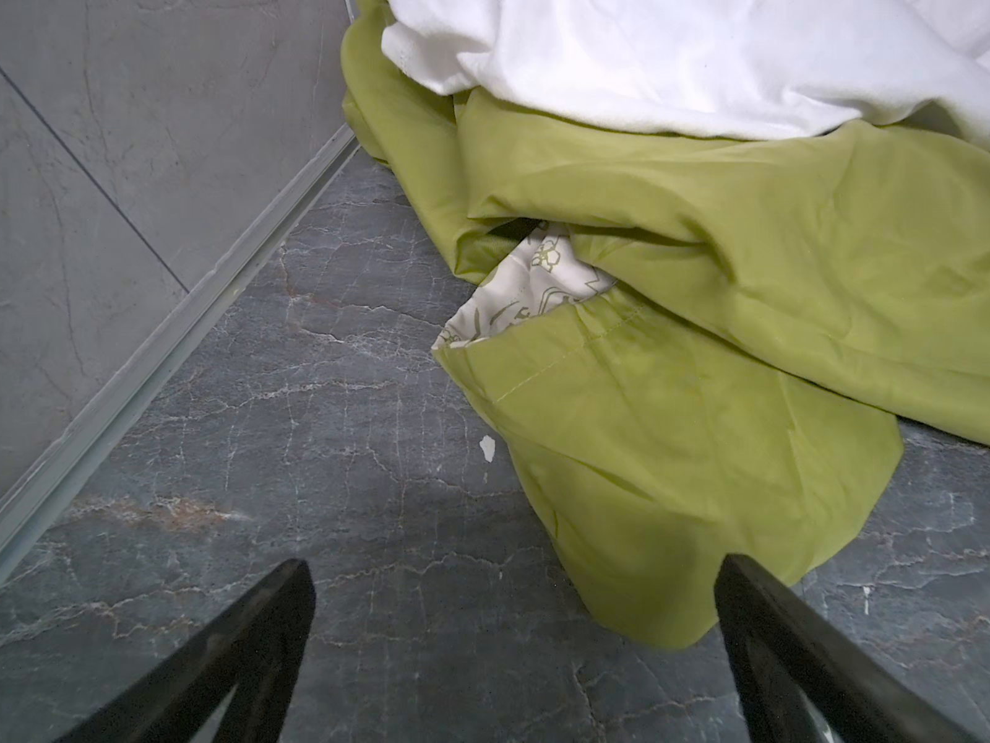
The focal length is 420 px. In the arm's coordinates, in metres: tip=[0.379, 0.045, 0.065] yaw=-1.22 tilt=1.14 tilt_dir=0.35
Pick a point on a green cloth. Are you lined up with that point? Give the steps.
Green cloth: pixel (877, 261)
Where the gripper would land, going straight down: (515, 629)
Error right in the image ≈ 0.124 m
Error up in the image ≈ 0.090 m
Image right, in the arm's axes = (cos(yaw), sin(yaw)) = (cos(-1.22), sin(-1.22)) = (0.344, -0.939)
Image up, in the arm's axes = (-sin(yaw), cos(yaw)) = (0.939, 0.344)
Move = error right × image right + error up × image up = 0.124 × (0.344, -0.939) + 0.090 × (0.939, 0.344) = (0.127, -0.085) m
New position = tip + move = (0.379, 0.045) + (0.127, -0.085) = (0.506, -0.040) m
Length of the move = √(0.127² + (-0.085)²) = 0.153 m
Lined up (within 0.02 m)? 0.153 ≥ 0.02, so no
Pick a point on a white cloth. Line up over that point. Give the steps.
White cloth: pixel (700, 68)
Where the gripper would land, going straight down: (515, 629)
Error right in the image ≈ 0.079 m
Error up in the image ≈ 0.173 m
Image right, in the arm's axes = (cos(yaw), sin(yaw)) = (cos(-1.22), sin(-1.22)) = (0.344, -0.939)
Image up, in the arm's axes = (-sin(yaw), cos(yaw)) = (0.939, 0.344)
Move = error right × image right + error up × image up = 0.079 × (0.344, -0.939) + 0.173 × (0.939, 0.344) = (0.190, -0.015) m
New position = tip + move = (0.379, 0.045) + (0.190, -0.015) = (0.569, 0.030) m
Length of the move = √(0.190² + (-0.015)²) = 0.191 m
Lined up to begin with (within 0.02 m)? 0.191 ≥ 0.02, so no
